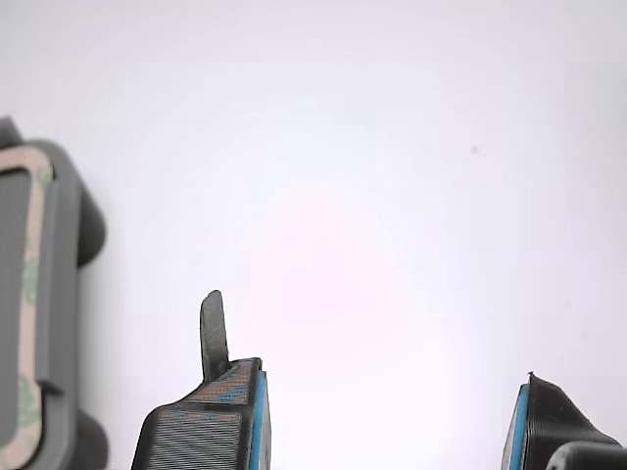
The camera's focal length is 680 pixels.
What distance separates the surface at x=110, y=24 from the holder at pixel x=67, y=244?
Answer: Approx. 8.1 inches
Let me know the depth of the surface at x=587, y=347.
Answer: Approx. 11.8 inches
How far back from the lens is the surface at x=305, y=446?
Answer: Approx. 11.2 inches
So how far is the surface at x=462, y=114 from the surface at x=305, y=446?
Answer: Approx. 7.8 inches
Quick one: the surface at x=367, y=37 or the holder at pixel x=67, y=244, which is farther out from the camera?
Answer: The surface at x=367, y=37
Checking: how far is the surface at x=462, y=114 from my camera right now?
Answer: Approx. 14.3 inches
